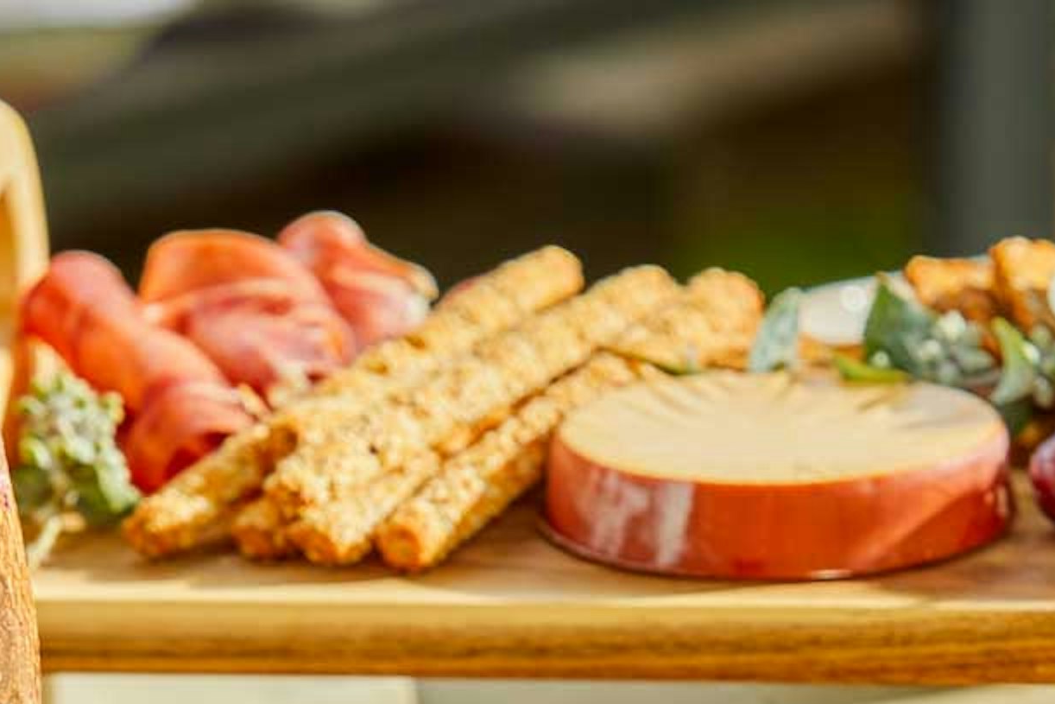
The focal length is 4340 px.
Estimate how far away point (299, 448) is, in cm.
100.6
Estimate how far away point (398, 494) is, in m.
0.996
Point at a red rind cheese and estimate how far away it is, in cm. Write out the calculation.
Pixel: (777, 475)
Edge pixels: (546, 482), (1005, 472)
Size in the image = √((1005 − 546)² + (482 − 472)²) = 459 px
Actual size ≈ 10.4 cm
Depth = focal length × actual size / size in the image = 4340 × 10.4 / 459 = 98.3 cm
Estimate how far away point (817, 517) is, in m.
0.969
